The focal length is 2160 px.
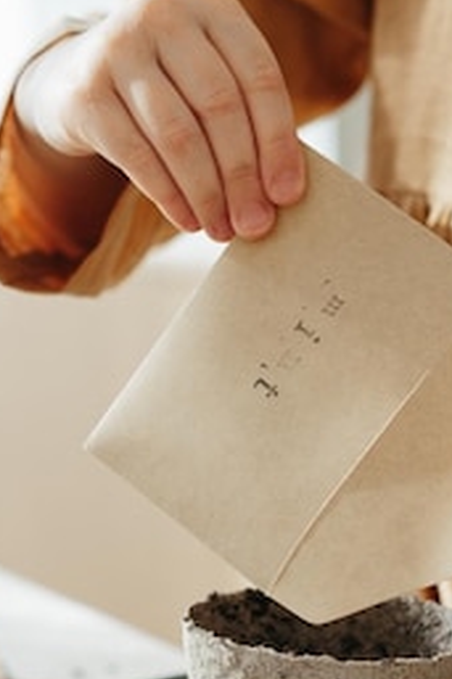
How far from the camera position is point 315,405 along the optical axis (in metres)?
0.70

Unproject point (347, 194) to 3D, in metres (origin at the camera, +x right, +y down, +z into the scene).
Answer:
(0.04, -0.05, 0.73)

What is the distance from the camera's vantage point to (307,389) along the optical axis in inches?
27.8

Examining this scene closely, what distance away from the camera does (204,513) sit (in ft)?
2.29

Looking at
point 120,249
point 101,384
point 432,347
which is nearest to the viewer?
point 432,347

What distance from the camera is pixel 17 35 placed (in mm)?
3408

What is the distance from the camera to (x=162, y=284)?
5.45 ft

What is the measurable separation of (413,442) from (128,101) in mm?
187

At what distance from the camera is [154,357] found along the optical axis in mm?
734

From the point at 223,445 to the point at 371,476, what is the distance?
50 mm

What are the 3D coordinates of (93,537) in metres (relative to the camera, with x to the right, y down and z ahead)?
(-0.11, 0.16, 1.75)

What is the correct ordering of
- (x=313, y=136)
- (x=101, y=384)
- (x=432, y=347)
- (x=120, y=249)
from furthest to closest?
(x=313, y=136), (x=101, y=384), (x=120, y=249), (x=432, y=347)

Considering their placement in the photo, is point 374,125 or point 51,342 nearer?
point 374,125

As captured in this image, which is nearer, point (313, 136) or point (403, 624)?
point (403, 624)

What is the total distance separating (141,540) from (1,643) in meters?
0.48

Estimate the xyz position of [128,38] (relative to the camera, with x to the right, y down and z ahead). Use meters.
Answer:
(-0.04, -0.11, 0.79)

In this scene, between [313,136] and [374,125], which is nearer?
[374,125]

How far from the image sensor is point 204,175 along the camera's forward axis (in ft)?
2.47

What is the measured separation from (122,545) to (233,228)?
39.3 inches

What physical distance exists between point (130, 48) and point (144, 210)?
192mm

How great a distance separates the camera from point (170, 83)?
79 centimetres

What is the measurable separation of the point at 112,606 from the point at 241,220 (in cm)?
103

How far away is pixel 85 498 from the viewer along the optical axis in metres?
1.75
